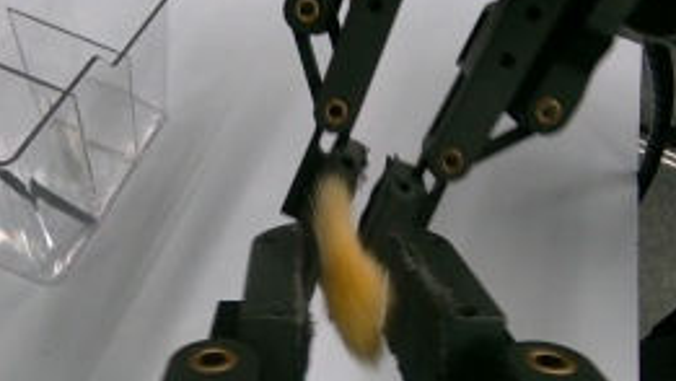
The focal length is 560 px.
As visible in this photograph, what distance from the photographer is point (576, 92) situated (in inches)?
5.14

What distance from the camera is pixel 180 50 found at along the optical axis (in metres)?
0.364

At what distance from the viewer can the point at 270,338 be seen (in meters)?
0.075

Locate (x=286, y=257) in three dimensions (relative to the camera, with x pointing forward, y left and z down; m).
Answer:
(0.094, 0.009, 0.011)

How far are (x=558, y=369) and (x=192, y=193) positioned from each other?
263 mm

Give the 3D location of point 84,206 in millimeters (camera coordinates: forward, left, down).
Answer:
(261, 122, 7)

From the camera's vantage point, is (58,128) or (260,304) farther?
(58,128)

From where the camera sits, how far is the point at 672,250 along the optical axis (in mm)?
1249

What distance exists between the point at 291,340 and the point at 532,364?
0.031 metres

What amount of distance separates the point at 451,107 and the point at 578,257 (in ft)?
0.858

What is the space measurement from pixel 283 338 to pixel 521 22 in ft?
0.276

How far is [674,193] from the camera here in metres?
1.337

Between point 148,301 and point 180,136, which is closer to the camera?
point 148,301

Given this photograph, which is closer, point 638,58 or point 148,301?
point 148,301

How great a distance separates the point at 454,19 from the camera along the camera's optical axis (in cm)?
44.5

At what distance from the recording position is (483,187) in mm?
363

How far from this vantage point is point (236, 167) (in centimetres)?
32.6

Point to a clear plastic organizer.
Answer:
[40, 120]
